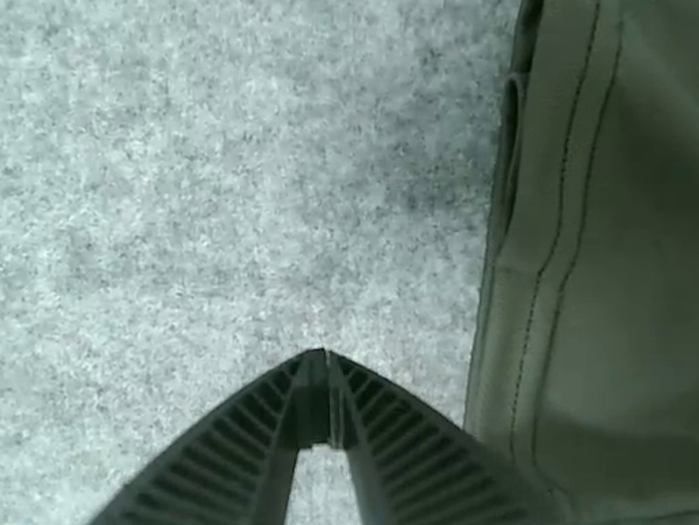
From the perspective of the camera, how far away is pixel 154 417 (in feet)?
0.62

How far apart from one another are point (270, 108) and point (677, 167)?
109 mm

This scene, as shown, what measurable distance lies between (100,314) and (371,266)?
0.08m

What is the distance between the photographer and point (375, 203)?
173 millimetres

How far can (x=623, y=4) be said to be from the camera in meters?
0.14

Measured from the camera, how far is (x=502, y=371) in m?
0.18

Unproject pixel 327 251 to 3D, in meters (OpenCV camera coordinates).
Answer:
(-0.006, -0.003, 0.175)

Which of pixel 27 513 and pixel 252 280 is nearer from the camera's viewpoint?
pixel 252 280

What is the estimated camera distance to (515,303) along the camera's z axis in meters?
0.17

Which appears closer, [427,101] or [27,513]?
[427,101]

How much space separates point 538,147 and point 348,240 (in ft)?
0.19

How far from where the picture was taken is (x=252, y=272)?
177mm

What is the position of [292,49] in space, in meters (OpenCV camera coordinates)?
(-0.015, -0.057, 0.165)

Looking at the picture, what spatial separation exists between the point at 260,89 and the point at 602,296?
11.1 cm

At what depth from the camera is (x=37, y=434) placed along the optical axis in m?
0.19

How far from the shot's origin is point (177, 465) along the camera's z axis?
0.310ft

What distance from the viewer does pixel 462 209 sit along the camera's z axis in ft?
0.56

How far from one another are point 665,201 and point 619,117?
0.092ft

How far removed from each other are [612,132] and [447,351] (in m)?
0.07

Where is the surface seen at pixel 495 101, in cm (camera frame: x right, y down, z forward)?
(3.9, -4.3, 16.5)

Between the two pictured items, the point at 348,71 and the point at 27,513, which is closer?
the point at 348,71
